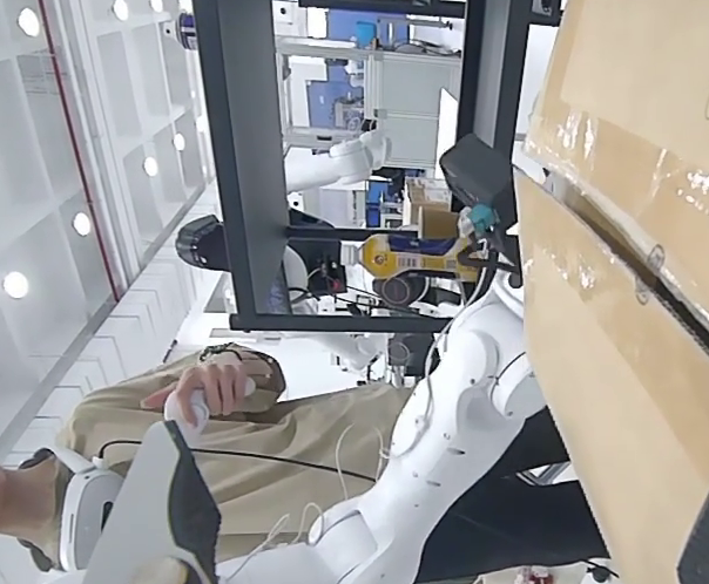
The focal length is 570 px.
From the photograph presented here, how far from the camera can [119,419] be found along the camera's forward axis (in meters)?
0.959

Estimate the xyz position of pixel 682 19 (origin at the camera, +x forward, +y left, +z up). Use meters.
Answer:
(0.148, -0.089, 0.077)

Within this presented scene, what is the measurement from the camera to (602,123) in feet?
0.660

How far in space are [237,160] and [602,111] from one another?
0.562 meters

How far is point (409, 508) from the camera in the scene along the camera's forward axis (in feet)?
1.767

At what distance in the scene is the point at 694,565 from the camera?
7.6cm

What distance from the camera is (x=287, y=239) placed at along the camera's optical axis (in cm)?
99.9

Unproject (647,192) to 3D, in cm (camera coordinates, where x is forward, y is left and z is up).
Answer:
(15.9, -8.6, 3.0)

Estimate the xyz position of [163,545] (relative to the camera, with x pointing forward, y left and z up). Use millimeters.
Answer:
(89, 28, -38)

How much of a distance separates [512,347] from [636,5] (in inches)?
12.58

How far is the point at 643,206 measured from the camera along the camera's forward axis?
0.161 meters

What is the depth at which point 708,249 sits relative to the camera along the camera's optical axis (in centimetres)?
12.3

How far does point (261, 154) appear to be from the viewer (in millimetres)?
829

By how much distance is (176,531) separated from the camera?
92mm

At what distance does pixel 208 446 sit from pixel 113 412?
0.652 feet
